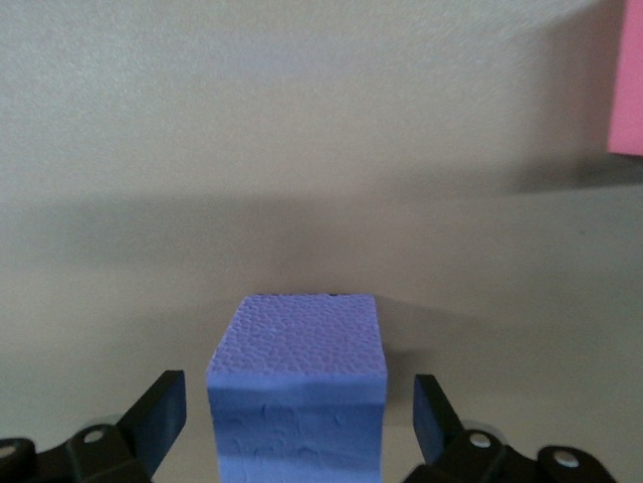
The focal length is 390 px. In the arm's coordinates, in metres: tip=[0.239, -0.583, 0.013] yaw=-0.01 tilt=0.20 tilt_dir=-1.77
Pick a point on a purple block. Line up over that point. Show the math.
Purple block: at (297, 366)
Going straight down, the gripper lands at: (300, 393)
Error right in the picture ≈ 0.004 m
Error up in the picture ≈ 0.036 m
Picture right, in the arm's axes = (cos(yaw), sin(yaw)) = (cos(-0.01), sin(-0.01)) = (1.000, -0.010)
Picture up, in the arm's axes = (-sin(yaw), cos(yaw)) = (0.010, 1.000)
Move = error right × picture right + error up × picture up = 0.004 × (1.000, -0.010) + 0.036 × (0.010, 1.000) = (0.004, 0.036) m
Goal = tip + move = (0.239, -0.583) + (0.004, 0.036) = (0.243, -0.547) m
Distance to move = √(0.004² + 0.036²) = 0.036 m
Already lined up (within 0.02 m)? 0.036 ≥ 0.02, so no
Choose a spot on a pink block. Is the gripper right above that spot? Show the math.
Pink block: at (626, 130)
Going straight down, the gripper lands at: (300, 393)
Error right in the picture ≈ 0.122 m
Error up in the picture ≈ 0.105 m
Picture right, in the arm's axes = (cos(yaw), sin(yaw)) = (cos(-0.01), sin(-0.01)) = (1.000, -0.010)
Picture up, in the arm's axes = (-sin(yaw), cos(yaw)) = (0.010, 1.000)
Move = error right × picture right + error up × picture up = 0.122 × (1.000, -0.010) + 0.105 × (0.010, 1.000) = (0.123, 0.104) m
Goal = tip + move = (0.239, -0.583) + (0.123, 0.104) = (0.362, -0.479) m
Distance to move = √(0.123² + 0.104²) = 0.161 m
Lined up (within 0.02 m)? 0.161 ≥ 0.02, so no
